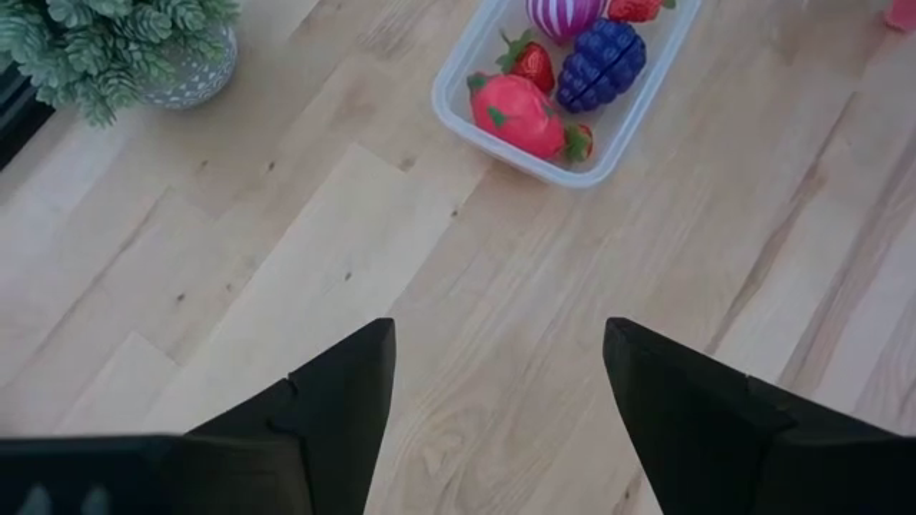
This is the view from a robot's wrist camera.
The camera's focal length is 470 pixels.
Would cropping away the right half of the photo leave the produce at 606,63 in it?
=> no
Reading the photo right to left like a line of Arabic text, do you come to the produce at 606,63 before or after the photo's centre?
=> before
